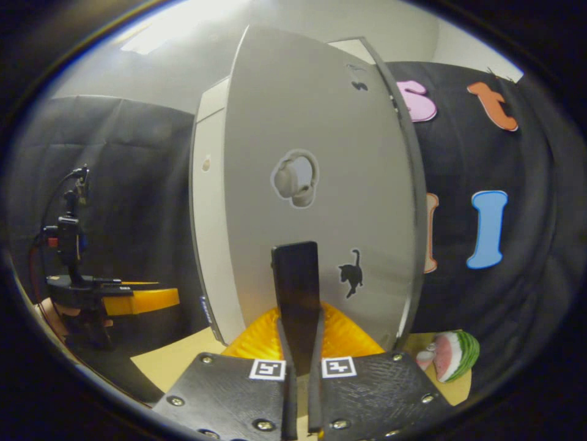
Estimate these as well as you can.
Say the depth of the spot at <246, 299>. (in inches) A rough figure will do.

The spot at <246, 299> sits about 5 inches away.

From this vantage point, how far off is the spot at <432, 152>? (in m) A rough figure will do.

Approximately 0.40 meters.

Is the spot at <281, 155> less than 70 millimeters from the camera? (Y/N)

N.

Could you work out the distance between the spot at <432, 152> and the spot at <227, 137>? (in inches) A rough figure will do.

roughly 21 inches

